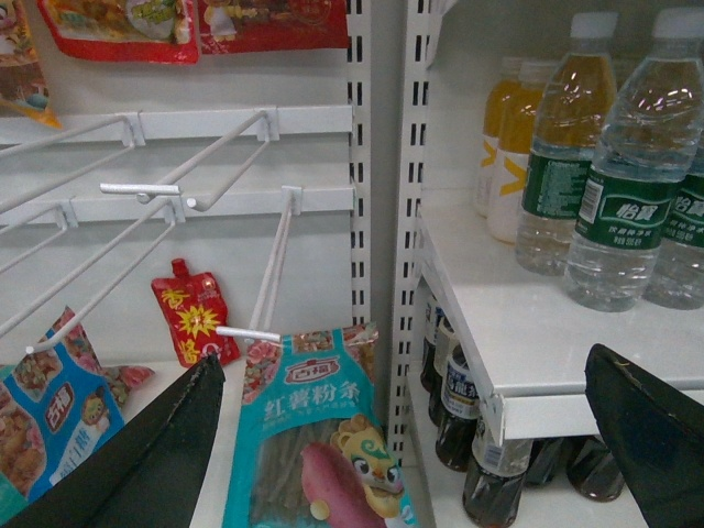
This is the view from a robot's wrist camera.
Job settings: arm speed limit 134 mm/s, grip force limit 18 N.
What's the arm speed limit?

The arm speed limit is 134 mm/s.

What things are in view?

Snack bags, a red pouch, bottles, hooks, shelves, gripper fingers

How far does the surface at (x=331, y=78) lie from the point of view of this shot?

The surface at (x=331, y=78) lies at roughly 20.0in from the camera.

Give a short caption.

Store shelves with snacks and drinks

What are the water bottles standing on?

A white shelf

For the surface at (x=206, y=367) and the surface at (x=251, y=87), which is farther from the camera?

Out of the surface at (x=206, y=367) and the surface at (x=251, y=87), the one further from the camera is the surface at (x=251, y=87).

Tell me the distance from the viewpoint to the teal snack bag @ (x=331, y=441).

The teal snack bag @ (x=331, y=441) appears at a camera distance of 19.2in.

